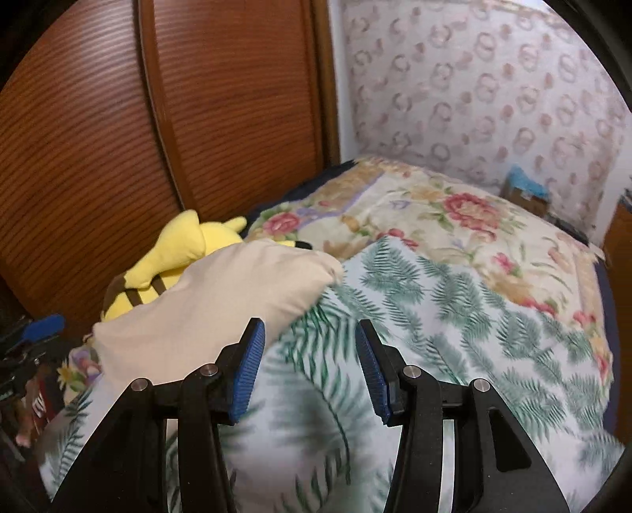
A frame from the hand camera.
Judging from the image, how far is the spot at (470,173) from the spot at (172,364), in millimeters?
1912 millimeters.
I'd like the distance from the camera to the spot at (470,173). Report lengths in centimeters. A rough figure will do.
139 centimeters.
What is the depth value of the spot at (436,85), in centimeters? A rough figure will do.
116 centimeters.
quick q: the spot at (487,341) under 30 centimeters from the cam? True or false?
False.
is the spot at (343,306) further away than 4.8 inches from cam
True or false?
True.
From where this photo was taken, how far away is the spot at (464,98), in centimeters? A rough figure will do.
109 centimeters.
